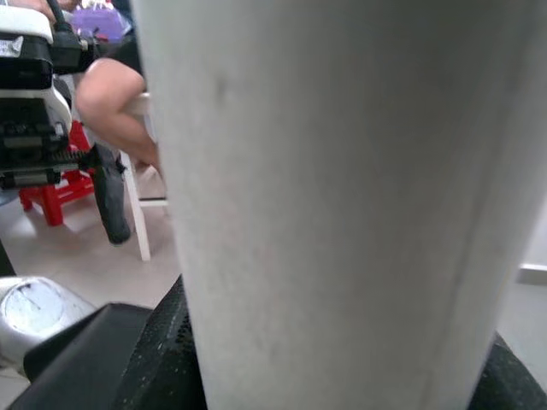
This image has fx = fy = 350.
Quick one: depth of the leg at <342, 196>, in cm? Somewhere near 4.7 cm.
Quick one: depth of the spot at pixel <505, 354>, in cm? Somewhere near 6.7 cm.
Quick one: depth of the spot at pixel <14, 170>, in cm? Somewhere near 22.2 cm.
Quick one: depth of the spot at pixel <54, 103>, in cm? Somewhere near 20.7 cm.
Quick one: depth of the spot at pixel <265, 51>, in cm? Somewhere near 4.3 cm.
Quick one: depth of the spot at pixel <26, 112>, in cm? Somewhere near 19.8 cm.
